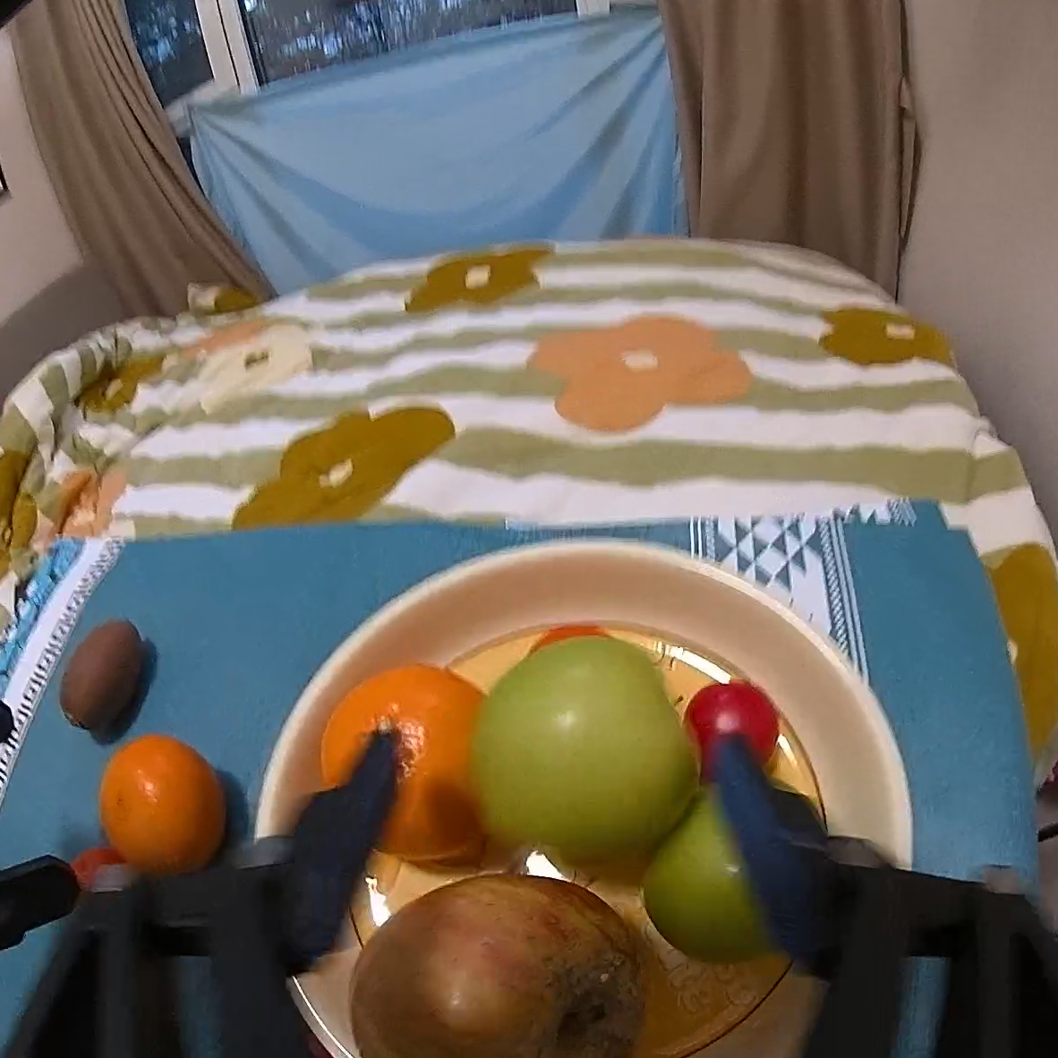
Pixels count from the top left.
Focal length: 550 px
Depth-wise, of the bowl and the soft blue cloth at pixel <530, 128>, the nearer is the bowl.
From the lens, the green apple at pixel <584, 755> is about 114 mm away.
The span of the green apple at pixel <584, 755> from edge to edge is 51 mm.
